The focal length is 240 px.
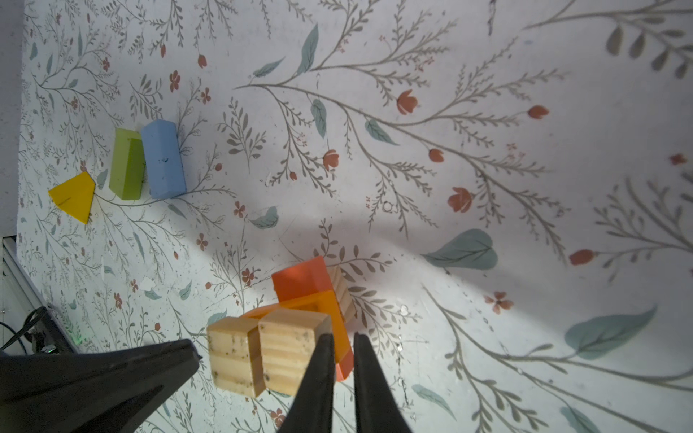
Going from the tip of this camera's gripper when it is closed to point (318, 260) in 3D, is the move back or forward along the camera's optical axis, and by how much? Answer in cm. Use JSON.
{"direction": "forward", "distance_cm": 4.1}

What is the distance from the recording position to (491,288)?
0.12 meters

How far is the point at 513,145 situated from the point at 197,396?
1.034 feet

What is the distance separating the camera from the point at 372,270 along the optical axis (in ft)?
0.48

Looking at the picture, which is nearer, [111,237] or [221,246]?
[221,246]

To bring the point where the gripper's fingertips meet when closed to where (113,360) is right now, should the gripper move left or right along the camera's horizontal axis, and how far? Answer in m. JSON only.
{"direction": "left", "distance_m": 0.101}

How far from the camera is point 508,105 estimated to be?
0.366 feet

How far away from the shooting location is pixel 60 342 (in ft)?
1.19

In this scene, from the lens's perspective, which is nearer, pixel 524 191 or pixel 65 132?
pixel 524 191

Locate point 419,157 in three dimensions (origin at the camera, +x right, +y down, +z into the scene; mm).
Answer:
(40, -27, 130)

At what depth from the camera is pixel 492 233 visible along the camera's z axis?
0.386 ft

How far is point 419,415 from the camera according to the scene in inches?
5.45

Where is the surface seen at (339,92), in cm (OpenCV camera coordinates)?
(-0.3, -6.7, 14.8)

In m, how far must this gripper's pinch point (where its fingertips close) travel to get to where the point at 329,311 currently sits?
0.03

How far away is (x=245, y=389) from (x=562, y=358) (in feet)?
0.48

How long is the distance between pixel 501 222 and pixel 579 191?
3.1 cm

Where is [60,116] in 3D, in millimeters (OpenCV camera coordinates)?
(-384, -120, 326)

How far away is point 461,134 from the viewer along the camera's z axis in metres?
0.12

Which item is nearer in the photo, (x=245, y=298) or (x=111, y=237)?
(x=245, y=298)

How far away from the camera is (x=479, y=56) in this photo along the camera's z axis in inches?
4.53

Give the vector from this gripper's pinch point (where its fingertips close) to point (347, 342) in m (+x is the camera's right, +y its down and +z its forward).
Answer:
(0.003, 0.011, 0.025)

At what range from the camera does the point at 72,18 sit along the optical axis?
0.29 m

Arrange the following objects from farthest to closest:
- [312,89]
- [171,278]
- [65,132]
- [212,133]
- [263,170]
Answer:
[65,132]
[171,278]
[212,133]
[263,170]
[312,89]

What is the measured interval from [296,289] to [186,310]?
0.543ft

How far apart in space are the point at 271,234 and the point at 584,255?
17.3 centimetres

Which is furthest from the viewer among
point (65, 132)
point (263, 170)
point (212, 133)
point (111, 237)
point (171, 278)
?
point (65, 132)

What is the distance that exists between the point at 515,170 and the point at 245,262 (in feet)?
0.61
